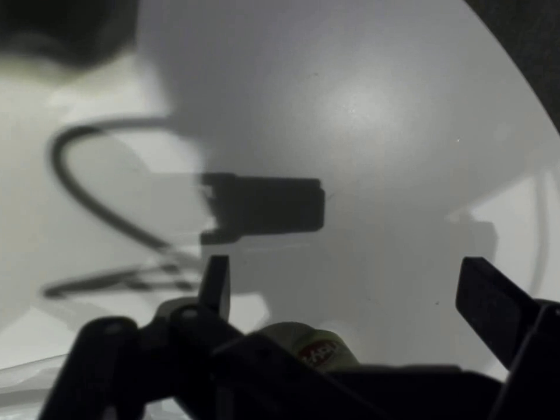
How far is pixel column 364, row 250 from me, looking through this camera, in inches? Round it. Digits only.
10
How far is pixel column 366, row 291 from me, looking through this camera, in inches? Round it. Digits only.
10
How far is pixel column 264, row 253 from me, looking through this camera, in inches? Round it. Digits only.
9
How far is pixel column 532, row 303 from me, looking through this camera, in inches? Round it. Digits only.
5
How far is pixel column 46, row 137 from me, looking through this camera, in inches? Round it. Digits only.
8
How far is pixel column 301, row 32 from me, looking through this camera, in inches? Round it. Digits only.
8
